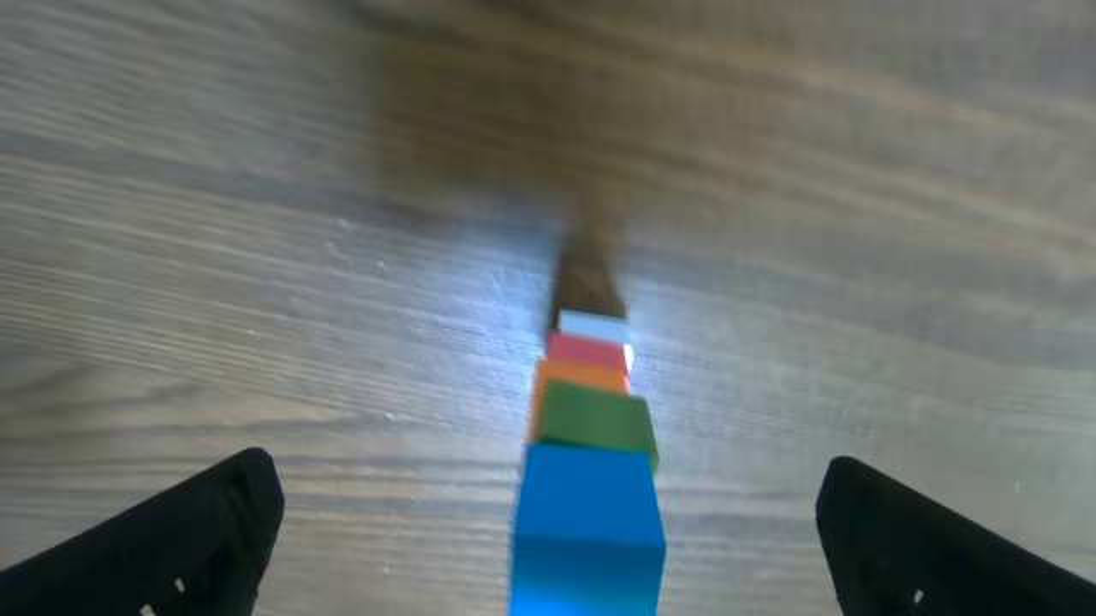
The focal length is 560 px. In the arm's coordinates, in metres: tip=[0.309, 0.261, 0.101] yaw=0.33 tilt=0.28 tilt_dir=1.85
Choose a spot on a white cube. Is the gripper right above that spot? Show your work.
White cube: pixel (595, 324)
Where the gripper would land: (562, 364)
Offset right in the picture: about 0.010 m
Offset up in the picture: about -0.012 m (measured in the arm's xy plane; from this camera angle, the point appears above the landing spot)
Picture right, in the arm's axes = (cos(yaw), sin(yaw)) = (cos(0.33), sin(0.33)) = (0.946, 0.324)
Picture up, in the arm's axes = (-sin(yaw), cos(yaw)) = (-0.324, 0.946)
Move = offset right * picture right + offset up * picture up = 0.010 * (0.946, 0.324) + (-0.012) * (-0.324, 0.946) = (0.013, -0.008) m
New position = tip + move = (0.309, 0.261) + (0.013, -0.008) = (0.322, 0.253) m
Distance to move = sqrt(0.013^2 + (-0.008)^2) = 0.015 m
Lined up (within 0.02 m)? 0.015 < 0.02, so yes
